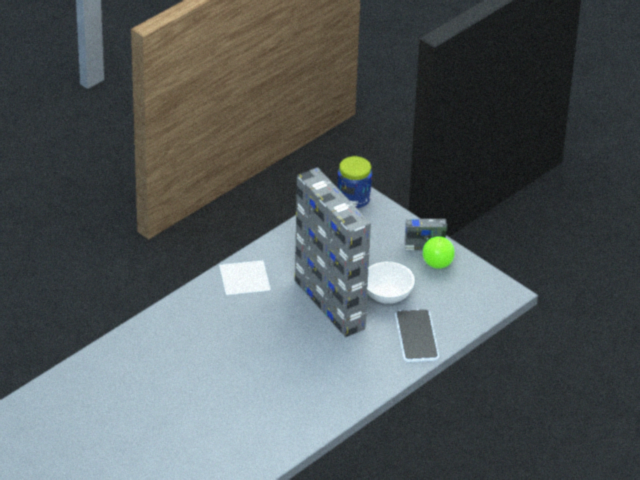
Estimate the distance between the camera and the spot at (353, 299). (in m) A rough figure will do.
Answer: 5.3 metres
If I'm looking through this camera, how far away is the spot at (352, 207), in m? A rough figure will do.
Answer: 5.2 metres
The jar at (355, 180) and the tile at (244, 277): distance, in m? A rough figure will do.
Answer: 0.4 metres
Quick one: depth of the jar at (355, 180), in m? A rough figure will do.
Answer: 5.6 metres
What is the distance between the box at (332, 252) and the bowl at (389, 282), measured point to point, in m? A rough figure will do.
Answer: 0.3 metres
